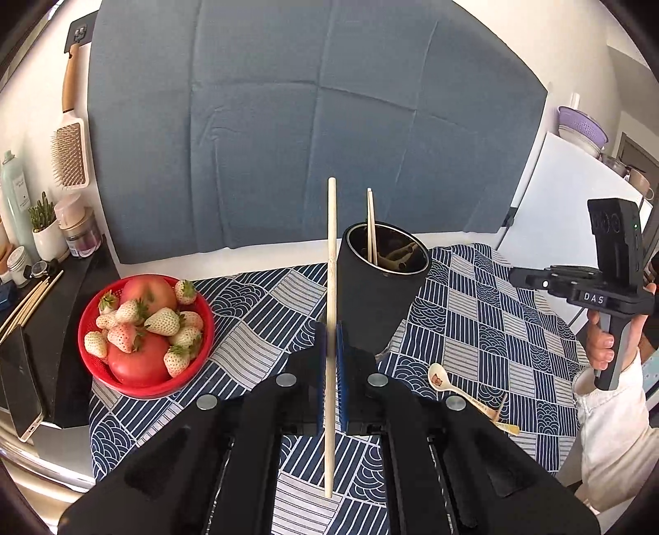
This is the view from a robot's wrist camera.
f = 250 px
please estimate depth for the surface at (295, 50) -> Approximately 27.7 centimetres
Estimate the distance from the camera to the surface at (311, 214). -> Approximately 49.4 centimetres
From the camera's point of view, is the surface at (510, 173) more than 100 centimetres away? -> No
Camera distance of the surface at (337, 284)? -> Approximately 29.7 centimetres
